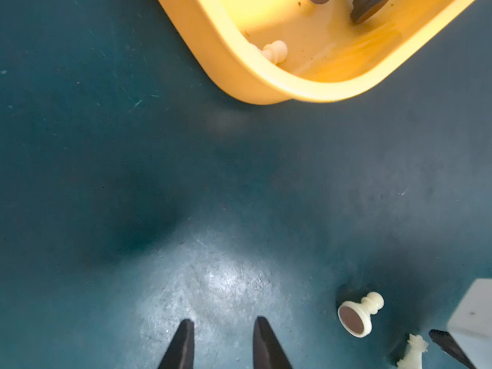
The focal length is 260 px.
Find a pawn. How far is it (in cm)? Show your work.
Pixel: (353, 312)
Opposite edges: (348, 331), (367, 294)
Size in pixels = √((367 − 348)² + (331 − 294)²) = 42 px
Actual size ≈ 2.7 cm
Distance from the camera = focal length × actual size / size in pixels = 260 × 2.7 / 42 = 16.7 cm
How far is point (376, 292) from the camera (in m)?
0.186
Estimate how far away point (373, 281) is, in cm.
18.5
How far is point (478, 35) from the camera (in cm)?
19.5
